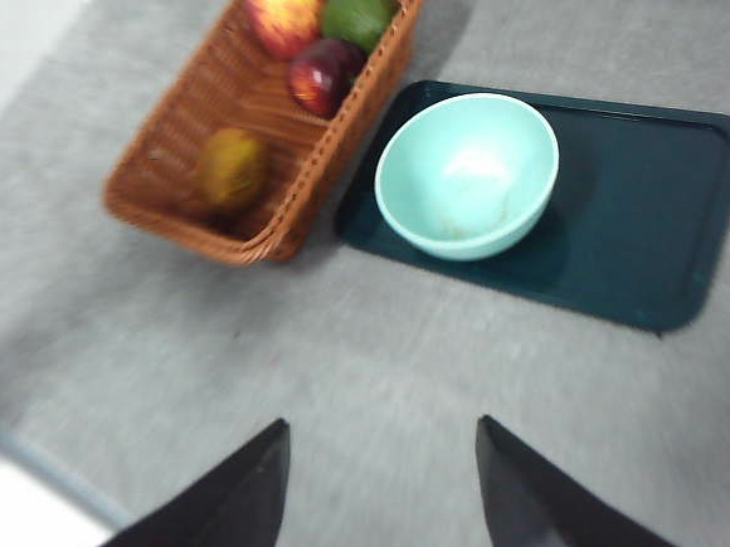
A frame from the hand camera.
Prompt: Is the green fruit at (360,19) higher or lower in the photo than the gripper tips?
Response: Higher

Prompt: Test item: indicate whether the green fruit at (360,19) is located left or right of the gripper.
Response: Left

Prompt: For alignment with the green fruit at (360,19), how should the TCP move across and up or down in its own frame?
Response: Left by 0.6 inches and up by 4.6 inches

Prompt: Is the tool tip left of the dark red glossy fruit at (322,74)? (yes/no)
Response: No

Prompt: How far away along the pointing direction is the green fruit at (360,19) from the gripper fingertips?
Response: 16.2 inches

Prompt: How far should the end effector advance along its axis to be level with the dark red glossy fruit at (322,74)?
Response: 14.9 inches

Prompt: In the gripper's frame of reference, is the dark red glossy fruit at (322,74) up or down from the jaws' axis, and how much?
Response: Up by 3.0 inches

